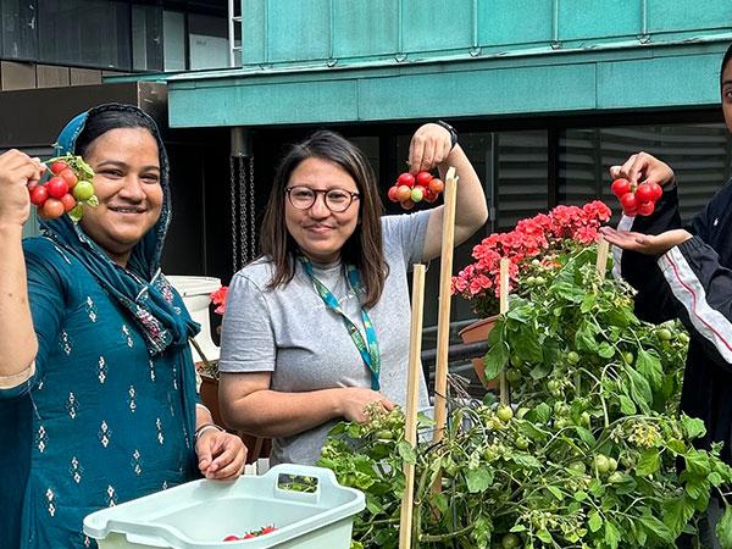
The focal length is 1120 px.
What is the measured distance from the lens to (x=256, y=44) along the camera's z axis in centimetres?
851

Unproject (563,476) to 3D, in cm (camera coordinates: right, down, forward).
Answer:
(39, 40, 223)

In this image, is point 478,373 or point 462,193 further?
point 478,373

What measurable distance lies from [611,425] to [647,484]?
0.15 m

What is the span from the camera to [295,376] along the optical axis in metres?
2.48

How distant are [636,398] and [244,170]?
7.02 meters

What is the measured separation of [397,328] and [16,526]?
96 cm

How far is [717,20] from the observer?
6653mm

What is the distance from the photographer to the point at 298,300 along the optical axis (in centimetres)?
251

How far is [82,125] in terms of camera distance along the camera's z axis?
2.15m

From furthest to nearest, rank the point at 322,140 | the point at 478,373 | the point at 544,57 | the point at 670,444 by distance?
the point at 544,57 > the point at 478,373 > the point at 322,140 > the point at 670,444

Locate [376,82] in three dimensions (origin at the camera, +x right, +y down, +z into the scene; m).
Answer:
(0.07, -1.33, 7.78)

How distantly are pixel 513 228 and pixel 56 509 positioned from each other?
6206 mm

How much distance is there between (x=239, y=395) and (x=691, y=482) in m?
0.96

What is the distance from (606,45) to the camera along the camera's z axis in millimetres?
6887

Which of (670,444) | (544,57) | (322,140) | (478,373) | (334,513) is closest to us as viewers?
(334,513)

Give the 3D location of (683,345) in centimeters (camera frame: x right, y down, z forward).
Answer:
(76, 17, 270)

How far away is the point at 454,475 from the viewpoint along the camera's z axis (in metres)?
2.19

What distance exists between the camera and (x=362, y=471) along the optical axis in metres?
2.26

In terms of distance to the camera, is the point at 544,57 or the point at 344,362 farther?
the point at 544,57

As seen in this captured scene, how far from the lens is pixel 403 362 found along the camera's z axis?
8.52 feet

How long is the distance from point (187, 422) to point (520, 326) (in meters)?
0.74

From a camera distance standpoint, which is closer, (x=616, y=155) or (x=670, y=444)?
(x=670, y=444)
